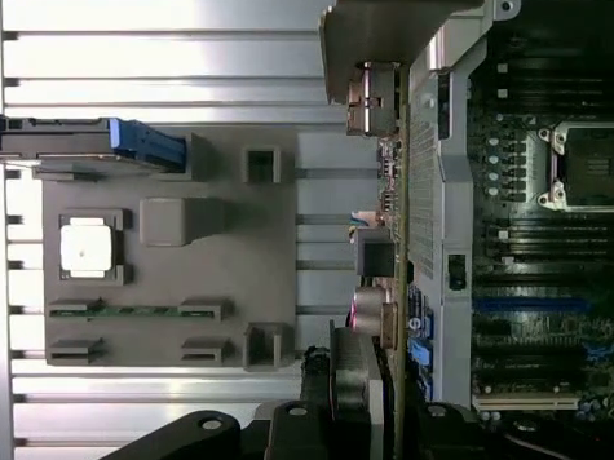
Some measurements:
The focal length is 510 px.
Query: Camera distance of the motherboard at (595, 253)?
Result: I'd estimate 41.6 cm.
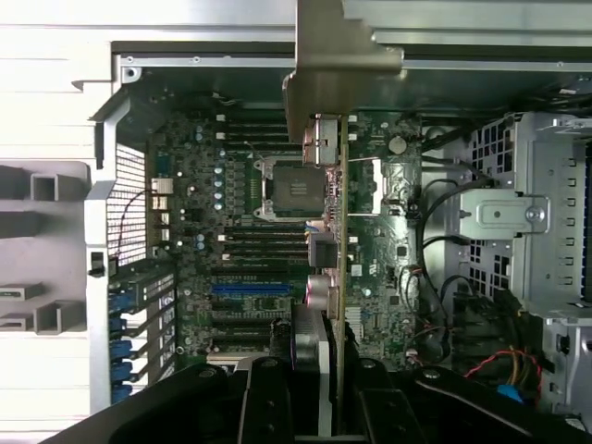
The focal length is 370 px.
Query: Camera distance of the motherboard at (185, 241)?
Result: I'd estimate 42.2 cm.
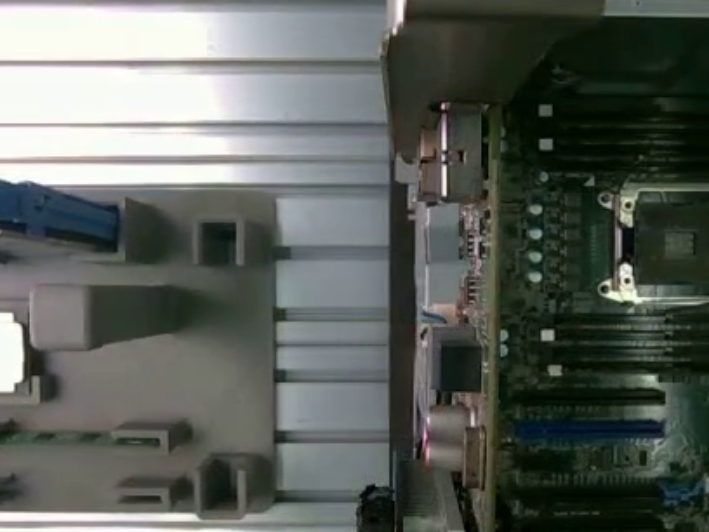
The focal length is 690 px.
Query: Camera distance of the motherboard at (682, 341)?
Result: I'd estimate 41.2 cm.
